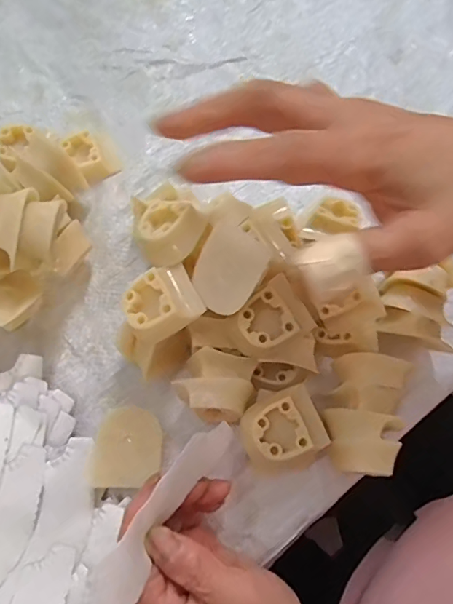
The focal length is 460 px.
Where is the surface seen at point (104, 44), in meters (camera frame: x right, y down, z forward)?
(-0.098, -0.208, 0.371)

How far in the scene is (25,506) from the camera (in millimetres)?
260

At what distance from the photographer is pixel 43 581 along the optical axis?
26.0 cm

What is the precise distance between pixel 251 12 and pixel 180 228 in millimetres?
248

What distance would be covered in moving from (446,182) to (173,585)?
0.698ft

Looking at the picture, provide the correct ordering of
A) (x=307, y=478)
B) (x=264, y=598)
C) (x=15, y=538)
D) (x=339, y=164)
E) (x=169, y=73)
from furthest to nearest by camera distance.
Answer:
(x=169, y=73) > (x=307, y=478) > (x=15, y=538) > (x=264, y=598) > (x=339, y=164)

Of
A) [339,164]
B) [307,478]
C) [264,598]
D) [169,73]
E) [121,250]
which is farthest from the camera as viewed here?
[169,73]

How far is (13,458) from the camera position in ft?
0.85

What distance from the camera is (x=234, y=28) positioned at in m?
0.39

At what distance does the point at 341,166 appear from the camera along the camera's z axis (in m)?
0.17

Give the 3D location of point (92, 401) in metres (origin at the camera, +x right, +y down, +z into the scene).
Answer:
(-0.088, 0.065, 0.303)

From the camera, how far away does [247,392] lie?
0.894 feet

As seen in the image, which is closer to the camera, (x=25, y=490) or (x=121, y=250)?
(x=25, y=490)

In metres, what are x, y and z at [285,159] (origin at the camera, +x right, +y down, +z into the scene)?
(0.022, -0.052, 0.167)

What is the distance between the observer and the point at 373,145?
0.567 ft

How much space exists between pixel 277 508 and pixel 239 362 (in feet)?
0.32

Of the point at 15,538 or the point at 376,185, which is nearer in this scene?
the point at 376,185

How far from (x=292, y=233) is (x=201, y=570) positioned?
0.641 ft

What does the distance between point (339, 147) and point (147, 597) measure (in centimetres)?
21.1

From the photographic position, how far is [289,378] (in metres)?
0.29

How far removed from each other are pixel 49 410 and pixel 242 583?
147 millimetres

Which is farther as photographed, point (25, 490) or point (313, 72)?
point (313, 72)

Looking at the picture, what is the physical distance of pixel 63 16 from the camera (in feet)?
1.25
